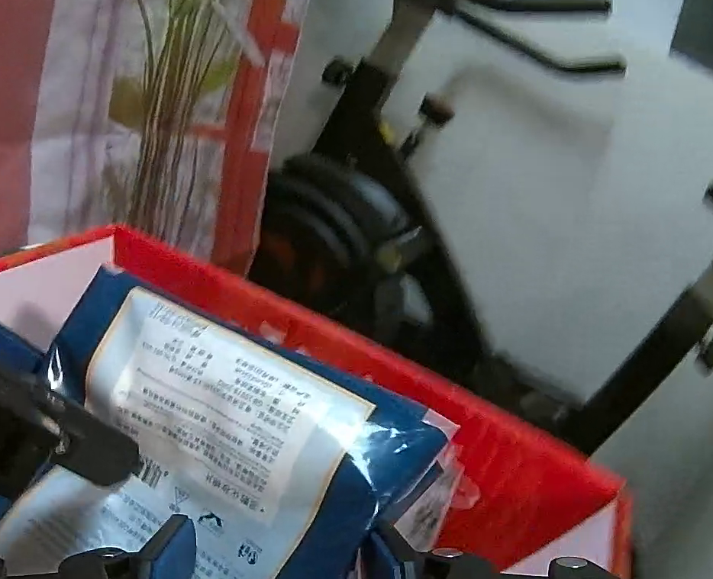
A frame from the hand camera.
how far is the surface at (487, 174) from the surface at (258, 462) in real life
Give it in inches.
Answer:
40.4
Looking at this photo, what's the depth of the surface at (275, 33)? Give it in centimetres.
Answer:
73.1
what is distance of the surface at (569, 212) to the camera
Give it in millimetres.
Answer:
1024
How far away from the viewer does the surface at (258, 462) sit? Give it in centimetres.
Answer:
13.7
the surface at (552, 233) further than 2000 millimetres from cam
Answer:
no
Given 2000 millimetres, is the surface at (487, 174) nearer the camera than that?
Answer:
yes
